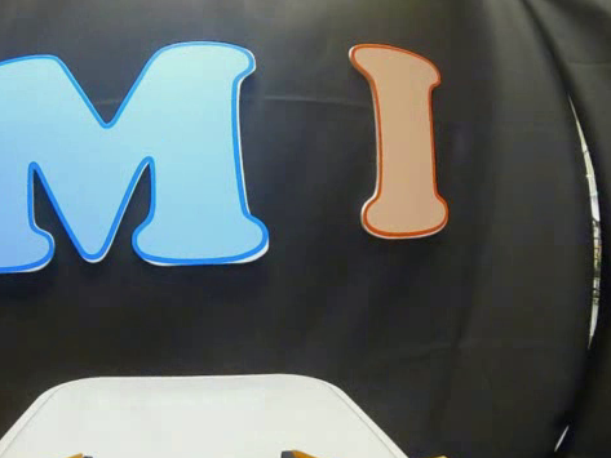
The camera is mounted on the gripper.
Input: is the camera less than 30 inches away from the surface at <168, 43>
Reply YES or NO.
Output: YES
Input: Please tell me the depth of the surface at <505, 133> as seen from the camera.
Output: 23.2 inches
Input: The surface at <61, 0> — depth?
Output: 16.3 inches
Input: am i right that the surface at <54, 94> is further from camera than the surface at <247, 65>
Reply YES or NO.
Output: NO
